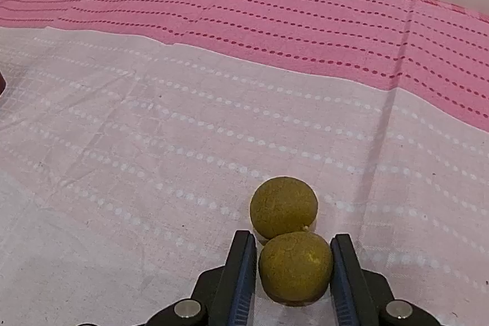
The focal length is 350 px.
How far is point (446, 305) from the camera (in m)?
0.112
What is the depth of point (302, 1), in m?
0.250
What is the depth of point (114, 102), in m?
0.178
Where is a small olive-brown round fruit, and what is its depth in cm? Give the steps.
Pixel: (294, 261)
Opposite edges: (259, 273), (332, 264)
Size in pixels = √((332 - 259)² + (273 - 264)²) = 74 px
True size ≈ 2.3 cm
Distance = focal length × true size / size in pixels = 350 × 2.3 / 74 = 10.9 cm
